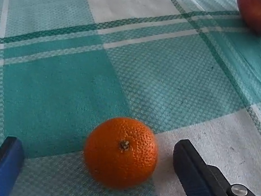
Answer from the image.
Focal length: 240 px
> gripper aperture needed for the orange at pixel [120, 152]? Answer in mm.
About 33 mm.
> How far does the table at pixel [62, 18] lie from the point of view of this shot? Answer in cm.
18.6 cm, roughly.
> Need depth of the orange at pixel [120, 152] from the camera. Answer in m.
It's 0.095 m away.
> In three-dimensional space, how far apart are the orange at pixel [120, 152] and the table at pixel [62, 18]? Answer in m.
0.128 m or so.
